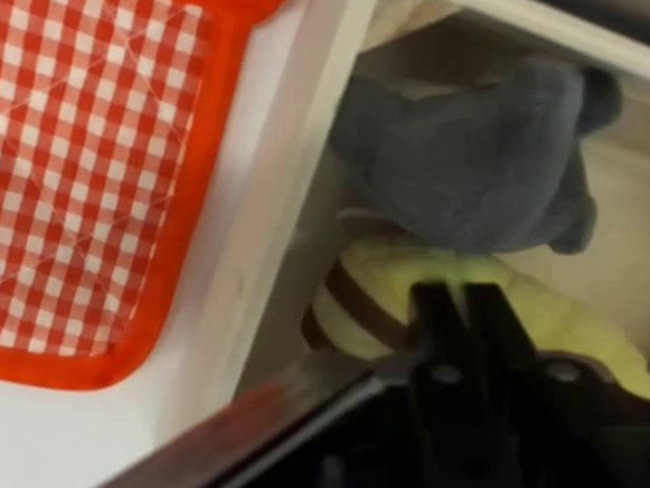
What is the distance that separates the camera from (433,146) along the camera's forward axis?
0.520 feet

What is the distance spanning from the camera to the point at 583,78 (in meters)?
0.151

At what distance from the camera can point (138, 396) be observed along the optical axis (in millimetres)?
212

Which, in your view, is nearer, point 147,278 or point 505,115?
point 505,115

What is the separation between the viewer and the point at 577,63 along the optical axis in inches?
5.90

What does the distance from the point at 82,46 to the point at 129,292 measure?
0.192 feet

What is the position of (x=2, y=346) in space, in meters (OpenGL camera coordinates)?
(-0.079, -0.025, -0.200)

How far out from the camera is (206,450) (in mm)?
102

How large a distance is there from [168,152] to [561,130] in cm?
8.9

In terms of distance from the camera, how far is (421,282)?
167 millimetres

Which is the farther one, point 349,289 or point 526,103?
point 349,289

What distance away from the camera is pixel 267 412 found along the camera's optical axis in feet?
0.362

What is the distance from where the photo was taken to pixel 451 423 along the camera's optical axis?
0.348 feet

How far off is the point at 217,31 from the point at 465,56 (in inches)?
2.21

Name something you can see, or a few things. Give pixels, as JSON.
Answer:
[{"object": "yellow plushy", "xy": [555, 309]}]

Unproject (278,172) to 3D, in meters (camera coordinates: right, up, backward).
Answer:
(-0.008, 0.012, -0.144)

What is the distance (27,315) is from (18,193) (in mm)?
30

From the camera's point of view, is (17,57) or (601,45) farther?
(17,57)
